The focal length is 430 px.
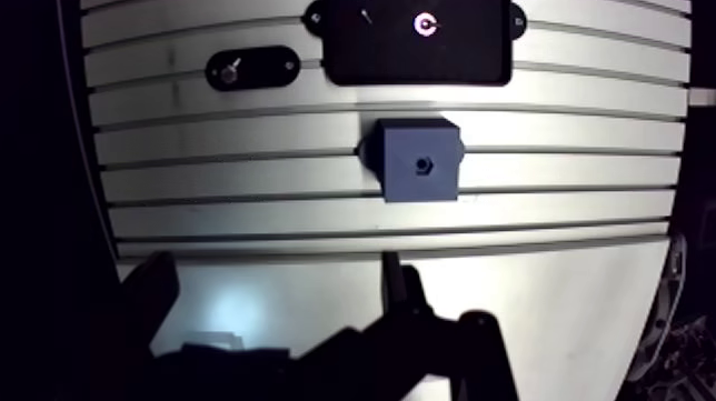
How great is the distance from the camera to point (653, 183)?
1.624ft

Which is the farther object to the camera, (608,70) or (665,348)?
(665,348)

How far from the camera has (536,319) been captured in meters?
0.546

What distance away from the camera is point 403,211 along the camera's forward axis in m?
0.497

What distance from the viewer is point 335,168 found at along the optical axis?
47.8 cm

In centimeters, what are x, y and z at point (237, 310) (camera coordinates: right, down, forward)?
(-15.6, 14.2, 52.4)

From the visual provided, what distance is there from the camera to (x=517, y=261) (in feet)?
1.684

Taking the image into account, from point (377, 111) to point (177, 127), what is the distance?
229mm

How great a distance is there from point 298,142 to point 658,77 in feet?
1.562

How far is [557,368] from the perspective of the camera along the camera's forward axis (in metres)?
0.580

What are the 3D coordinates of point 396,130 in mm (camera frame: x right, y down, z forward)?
(36, -66, 395)

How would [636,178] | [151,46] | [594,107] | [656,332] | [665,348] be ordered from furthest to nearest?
[665,348] > [656,332] > [636,178] > [594,107] > [151,46]

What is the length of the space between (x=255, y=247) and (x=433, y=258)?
0.217 m

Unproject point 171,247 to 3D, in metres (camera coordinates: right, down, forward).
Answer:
(-0.237, 0.059, 0.505)

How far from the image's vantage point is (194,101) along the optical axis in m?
0.447

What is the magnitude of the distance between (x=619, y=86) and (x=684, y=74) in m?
0.124

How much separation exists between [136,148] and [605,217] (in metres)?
0.609

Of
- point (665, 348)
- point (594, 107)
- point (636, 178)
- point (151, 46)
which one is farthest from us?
point (665, 348)

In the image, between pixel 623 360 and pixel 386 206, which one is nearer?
pixel 386 206

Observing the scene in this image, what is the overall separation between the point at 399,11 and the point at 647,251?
477 millimetres

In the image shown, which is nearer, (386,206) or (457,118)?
(457,118)

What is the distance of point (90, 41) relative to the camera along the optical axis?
413mm

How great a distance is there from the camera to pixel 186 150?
46.4cm
